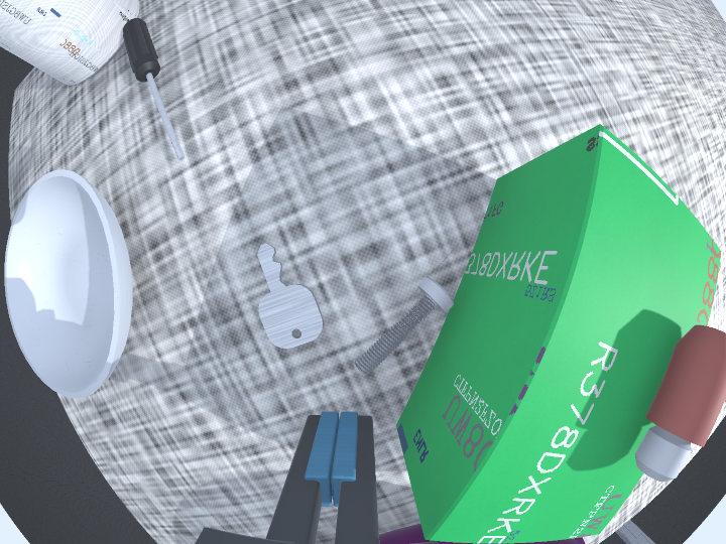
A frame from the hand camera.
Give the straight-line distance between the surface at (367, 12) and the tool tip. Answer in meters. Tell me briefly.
The surface at (367, 12) is located 0.190 meters from the end effector's fingertips.
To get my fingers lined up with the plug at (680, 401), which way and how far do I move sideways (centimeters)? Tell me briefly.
Measured sideways from the fingers, the position of the plug at (680, 401) is 9.2 centimeters right.
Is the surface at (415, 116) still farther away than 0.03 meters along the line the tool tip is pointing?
no
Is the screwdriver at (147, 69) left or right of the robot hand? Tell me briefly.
The side of the gripper that the screwdriver at (147, 69) is on is the left.
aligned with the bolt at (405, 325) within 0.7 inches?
no
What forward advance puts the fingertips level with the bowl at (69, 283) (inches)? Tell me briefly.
The approach depth from the fingertips to the bowl at (69, 283) is about 0.3 inches.
